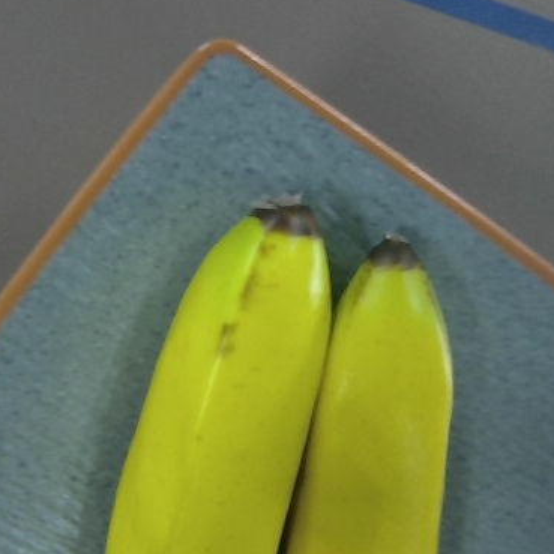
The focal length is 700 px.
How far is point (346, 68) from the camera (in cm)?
23.2
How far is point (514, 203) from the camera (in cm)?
24.0
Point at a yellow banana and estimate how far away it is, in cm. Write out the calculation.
Position in the image: (216, 449)
Edge pixels: (143, 408), (303, 445)
Size in pixels = sqrt((303 - 143)^2 + (445 - 408)^2) = 164 px
True size ≈ 3.8 cm
Depth = focal length * true size / size in pixels = 700 * 3.8 / 164 = 16.2 cm
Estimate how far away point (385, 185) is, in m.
0.17
